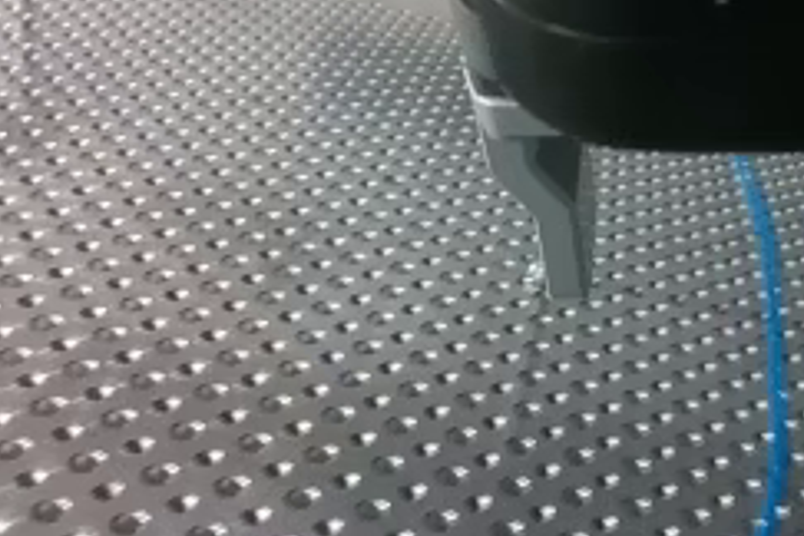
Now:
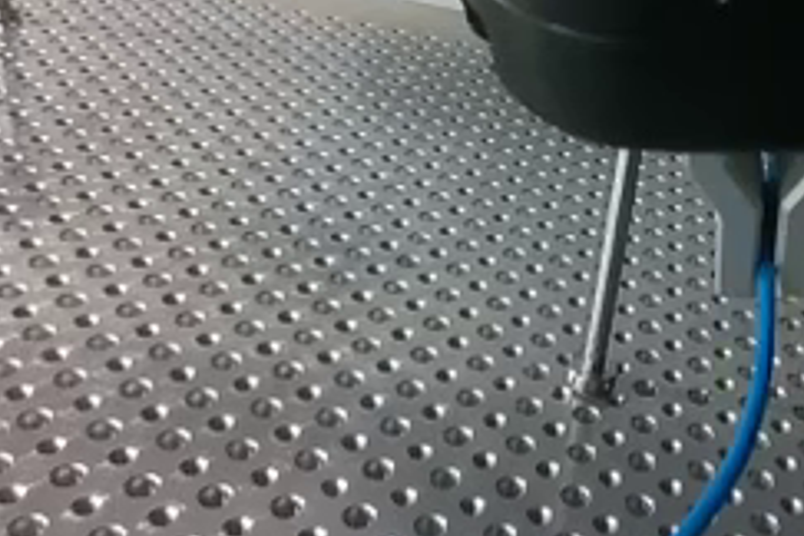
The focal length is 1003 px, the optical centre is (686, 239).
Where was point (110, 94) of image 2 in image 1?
[126, 36]
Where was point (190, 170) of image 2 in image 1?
[202, 98]
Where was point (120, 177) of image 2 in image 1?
[143, 99]
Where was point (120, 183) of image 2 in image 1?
[144, 104]
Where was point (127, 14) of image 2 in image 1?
out of view
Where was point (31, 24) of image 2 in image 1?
out of view
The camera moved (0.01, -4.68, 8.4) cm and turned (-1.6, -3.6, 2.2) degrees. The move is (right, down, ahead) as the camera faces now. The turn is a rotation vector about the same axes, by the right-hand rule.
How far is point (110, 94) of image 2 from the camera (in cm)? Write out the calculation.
Match in image 1: (126, 36)
Lens distortion: small
Corrected for the turn = (126, 36) rotated by (1.6, 3.6, -2.2) degrees = (195, 34)
Shift in x = 195 - 110 = 85 px
Pixels from centre = 195 - 686 = -491 px
Depth = (focal length × move right - pixels from centre × move ahead) / shift = (1003 × 0.01 - (-491) × 8.4) / 85 = (10.03 - (-4124.4)) / 85 = 4134.43 / 85 = 48.6 cm
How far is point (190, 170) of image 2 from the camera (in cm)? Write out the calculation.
Match in image 1: (202, 98)
Lens distortion: small
Corrected for the turn = (202, 98) rotated by (1.6, 3.6, -2.2) degrees = (270, 91)
Shift in x = 270 - 190 = 80 px
Pixels from centre = 270 - 686 = -416 px
Depth = (focal length × move right - pixels from centre × move ahead) / shift = (1003 × 0.01 - (-416) × 8.4) / 80 = (10.03 - (-3494.4)) / 80 = 3504.43 / 80 = 43.8 cm
